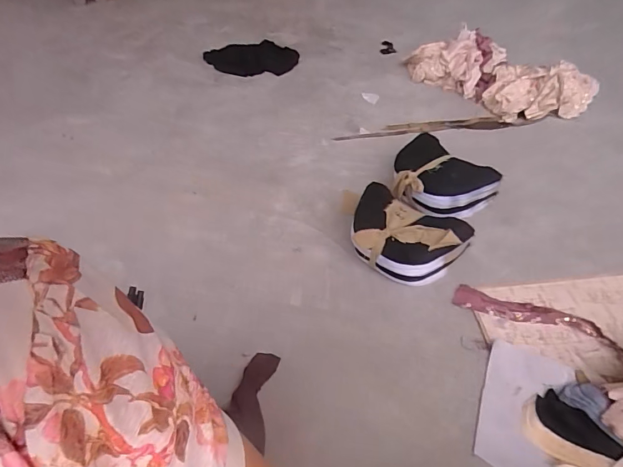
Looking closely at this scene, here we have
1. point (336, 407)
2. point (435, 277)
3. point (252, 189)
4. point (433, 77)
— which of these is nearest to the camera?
point (336, 407)

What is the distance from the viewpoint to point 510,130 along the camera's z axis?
144.2 centimetres

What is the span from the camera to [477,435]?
758 millimetres

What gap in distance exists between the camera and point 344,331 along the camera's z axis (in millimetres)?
914

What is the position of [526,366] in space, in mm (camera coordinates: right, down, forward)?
(476, 294, 845)

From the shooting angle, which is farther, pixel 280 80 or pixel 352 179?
pixel 280 80

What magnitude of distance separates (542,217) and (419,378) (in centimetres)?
64.9

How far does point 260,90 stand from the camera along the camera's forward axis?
1.633 m

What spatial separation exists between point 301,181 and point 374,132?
0.374 meters

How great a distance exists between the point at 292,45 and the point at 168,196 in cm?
108.0

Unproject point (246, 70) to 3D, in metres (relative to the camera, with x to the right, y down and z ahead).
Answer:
(-0.296, -0.749, 1.751)

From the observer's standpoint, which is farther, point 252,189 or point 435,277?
point 252,189

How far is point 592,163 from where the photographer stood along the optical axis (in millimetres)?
1305

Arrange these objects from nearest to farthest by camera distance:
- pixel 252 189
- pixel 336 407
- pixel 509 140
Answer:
pixel 336 407 → pixel 252 189 → pixel 509 140

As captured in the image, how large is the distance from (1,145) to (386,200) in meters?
1.399

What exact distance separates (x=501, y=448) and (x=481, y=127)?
3.658 ft

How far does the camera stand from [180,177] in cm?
129.6

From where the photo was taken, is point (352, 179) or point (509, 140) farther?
point (509, 140)

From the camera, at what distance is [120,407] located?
0.173 m

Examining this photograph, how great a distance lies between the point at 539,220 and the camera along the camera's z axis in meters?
1.123

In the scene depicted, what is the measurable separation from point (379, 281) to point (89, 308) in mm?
881

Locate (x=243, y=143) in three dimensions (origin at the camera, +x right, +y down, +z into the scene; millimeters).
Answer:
(-251, -332, 1414)

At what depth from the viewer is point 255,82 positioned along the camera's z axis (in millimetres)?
1679
